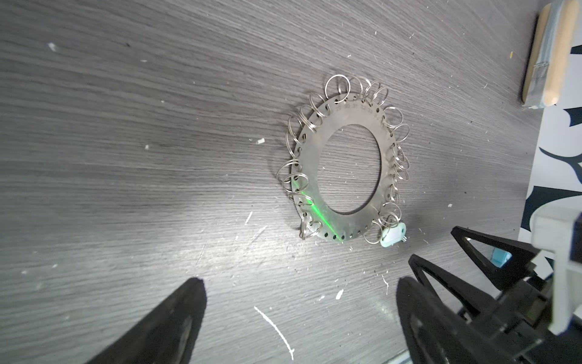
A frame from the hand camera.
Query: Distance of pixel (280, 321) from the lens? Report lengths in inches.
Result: Looks like 7.5 inches.
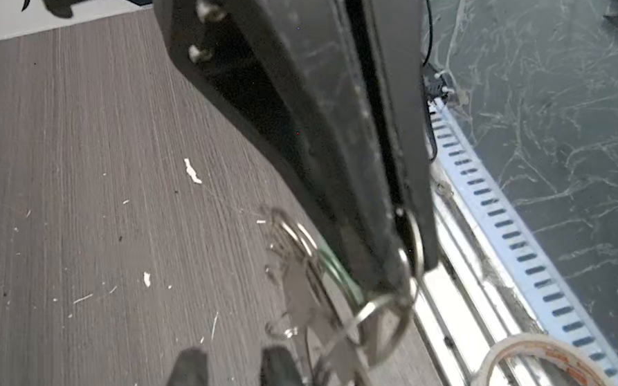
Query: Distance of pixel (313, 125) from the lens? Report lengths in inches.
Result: Looks like 3.3 inches.
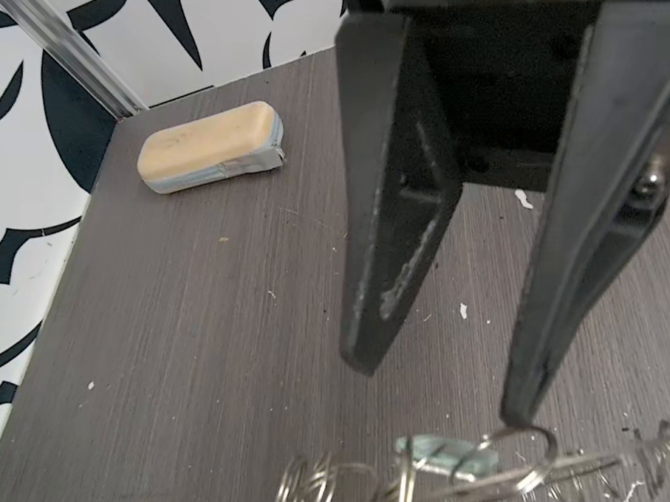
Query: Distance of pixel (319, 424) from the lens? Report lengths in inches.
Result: Looks like 15.5 inches.
